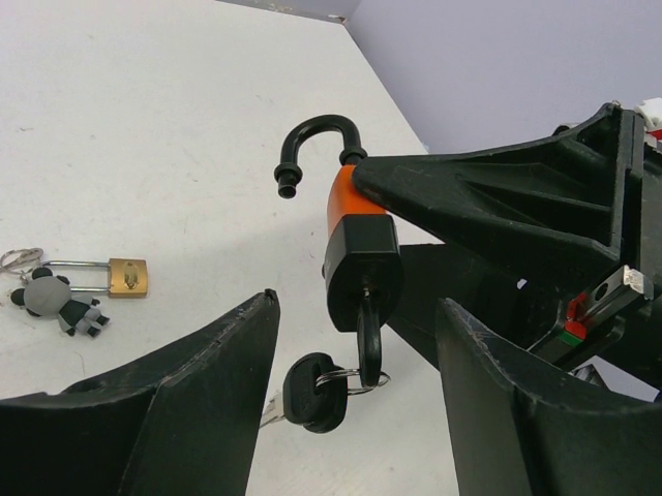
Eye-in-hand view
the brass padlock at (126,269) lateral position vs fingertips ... Left 18cm
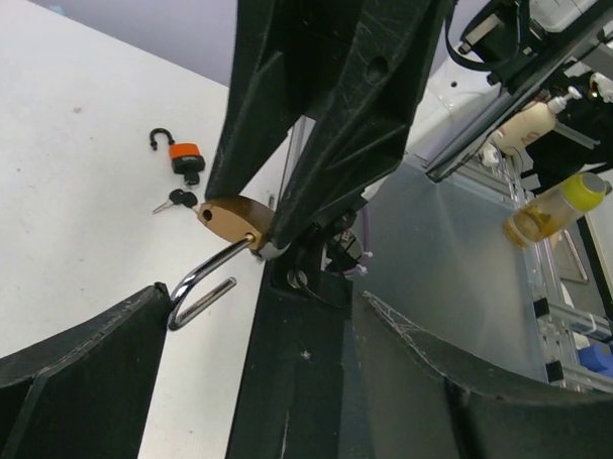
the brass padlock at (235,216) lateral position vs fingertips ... Left 1cm
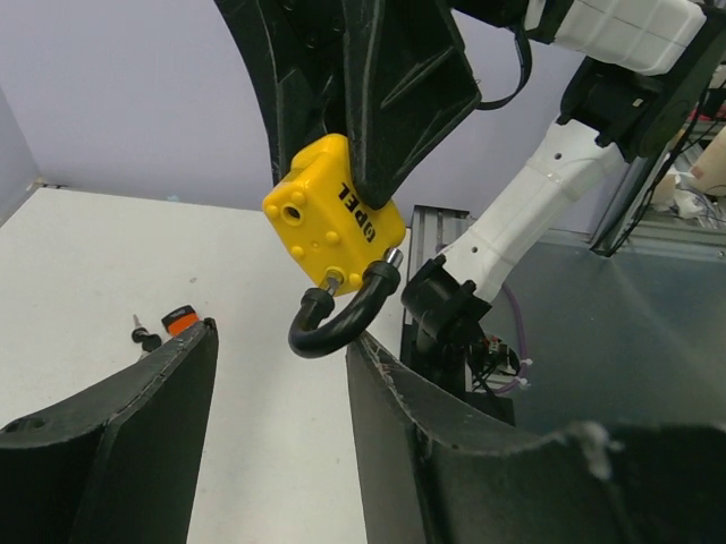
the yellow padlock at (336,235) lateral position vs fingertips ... Right 2cm
